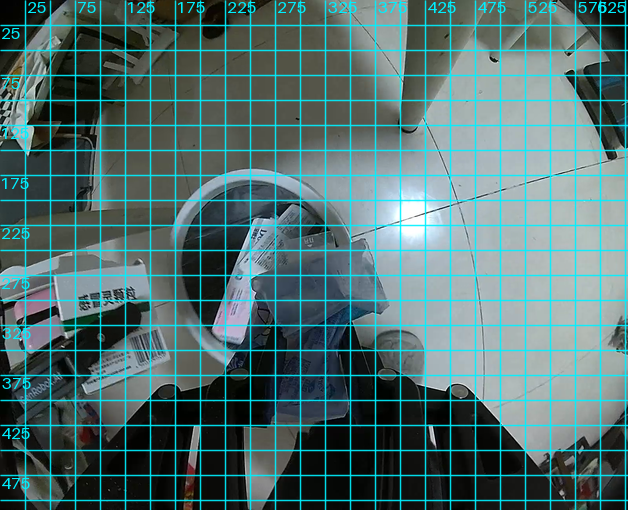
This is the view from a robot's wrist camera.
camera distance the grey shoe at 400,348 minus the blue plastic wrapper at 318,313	36.5cm
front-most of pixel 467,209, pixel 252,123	pixel 467,209
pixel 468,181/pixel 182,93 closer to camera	pixel 468,181
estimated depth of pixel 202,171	54.1cm
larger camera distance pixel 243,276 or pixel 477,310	pixel 477,310
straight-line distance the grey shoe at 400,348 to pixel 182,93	90.6cm
